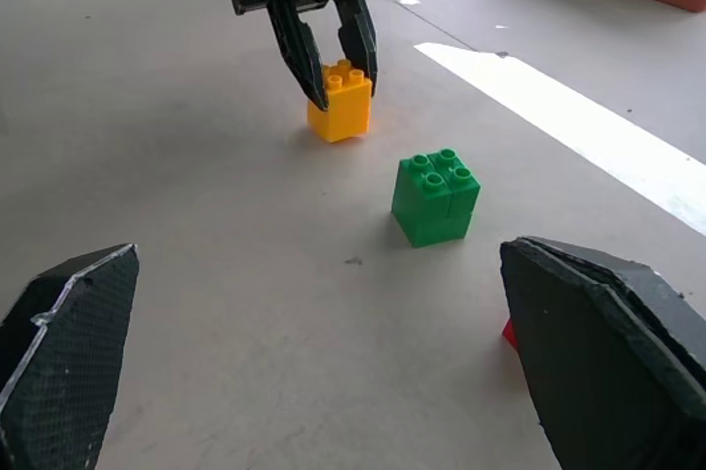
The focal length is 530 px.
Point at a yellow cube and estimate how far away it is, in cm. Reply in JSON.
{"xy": [347, 86], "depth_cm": 31.4}
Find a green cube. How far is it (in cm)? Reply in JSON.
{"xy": [435, 194], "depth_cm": 25.0}
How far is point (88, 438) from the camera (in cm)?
7.5
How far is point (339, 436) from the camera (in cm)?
19.9
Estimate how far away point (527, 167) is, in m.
0.305
